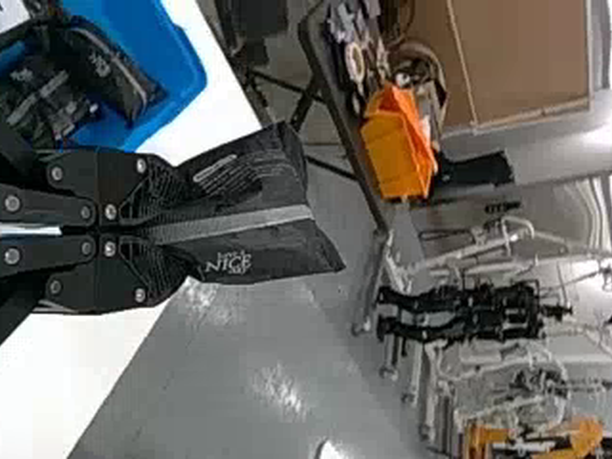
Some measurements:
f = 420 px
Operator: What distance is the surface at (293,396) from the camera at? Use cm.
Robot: Its depth is about 221.1 centimetres.
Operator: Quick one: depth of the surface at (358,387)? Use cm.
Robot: That's 290.1 centimetres.
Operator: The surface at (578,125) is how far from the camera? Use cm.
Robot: That's 418.2 centimetres.
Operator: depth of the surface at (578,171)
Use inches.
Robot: 172.7 inches.
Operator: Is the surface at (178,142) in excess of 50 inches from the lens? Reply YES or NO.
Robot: NO.
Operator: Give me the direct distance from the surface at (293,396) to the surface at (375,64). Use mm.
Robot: Looks like 1686 millimetres.
